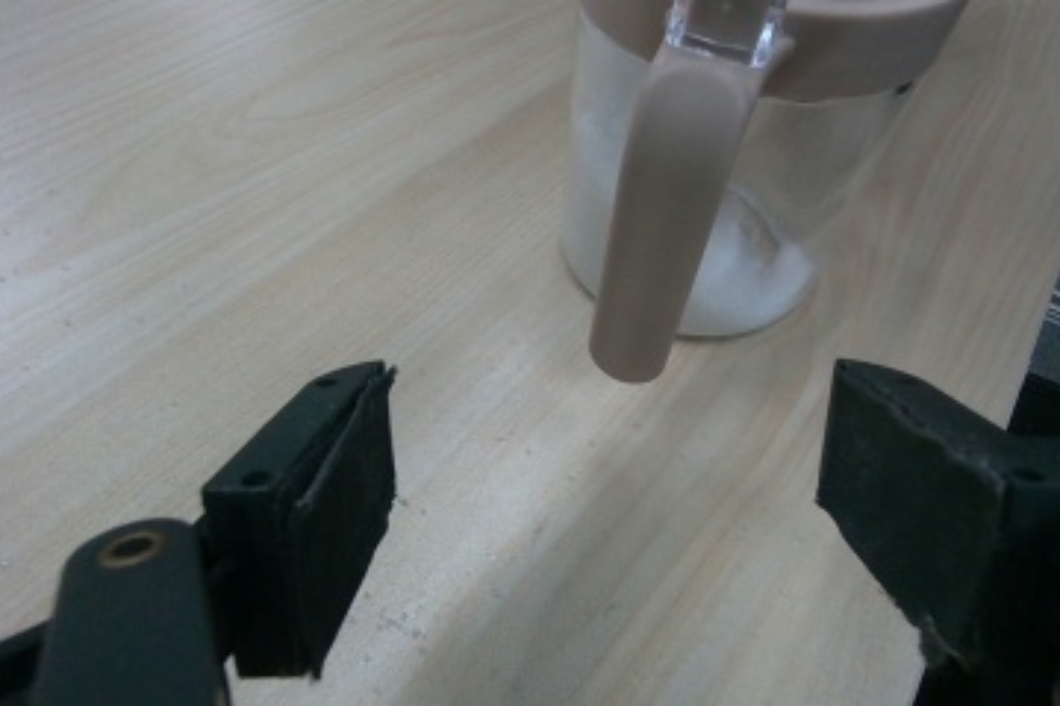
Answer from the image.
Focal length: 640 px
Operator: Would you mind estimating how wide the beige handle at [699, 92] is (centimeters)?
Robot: 1.7 centimeters
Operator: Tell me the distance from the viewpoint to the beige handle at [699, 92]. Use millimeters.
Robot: 100 millimeters
